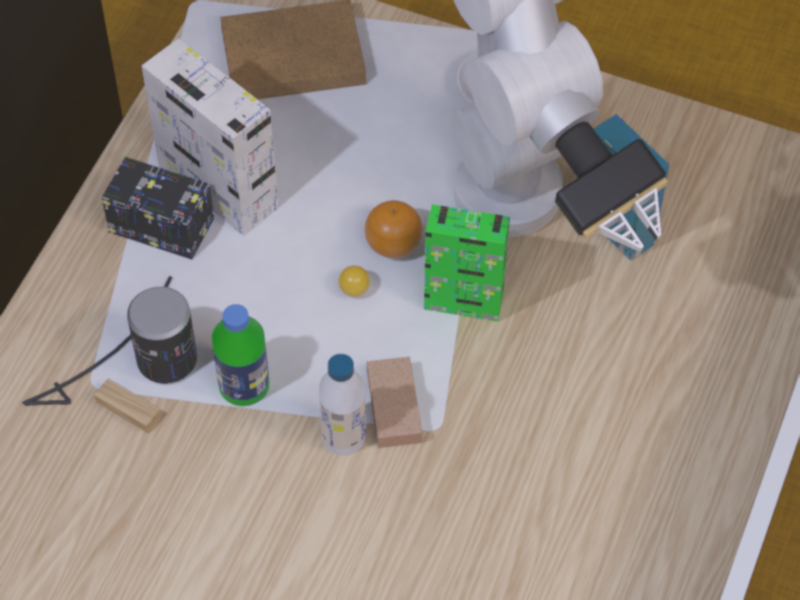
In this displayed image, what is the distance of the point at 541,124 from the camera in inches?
85.90

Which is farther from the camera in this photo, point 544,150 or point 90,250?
point 90,250

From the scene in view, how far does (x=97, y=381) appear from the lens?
7.772 feet

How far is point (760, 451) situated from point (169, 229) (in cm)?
76.7

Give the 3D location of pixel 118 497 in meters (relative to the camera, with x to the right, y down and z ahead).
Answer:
(-0.328, 0.230, 2.284)

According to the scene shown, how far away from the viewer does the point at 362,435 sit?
7.551 ft

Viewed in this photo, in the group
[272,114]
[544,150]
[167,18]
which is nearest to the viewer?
[544,150]

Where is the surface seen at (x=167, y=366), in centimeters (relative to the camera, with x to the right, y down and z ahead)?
(-27.6, 7.9, 232.9)

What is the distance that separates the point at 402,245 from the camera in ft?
7.95

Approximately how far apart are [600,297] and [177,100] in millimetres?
574

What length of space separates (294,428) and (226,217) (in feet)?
1.03

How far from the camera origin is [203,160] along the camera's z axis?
7.954ft

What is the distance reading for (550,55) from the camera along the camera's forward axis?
2177 millimetres

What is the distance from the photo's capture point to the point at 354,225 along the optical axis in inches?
98.27

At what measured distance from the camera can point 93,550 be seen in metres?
2.25

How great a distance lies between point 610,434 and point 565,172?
0.39 m

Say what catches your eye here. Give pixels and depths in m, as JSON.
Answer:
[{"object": "box", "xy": [394, 402], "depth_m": 2.324}]

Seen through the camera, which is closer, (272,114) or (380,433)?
(380,433)
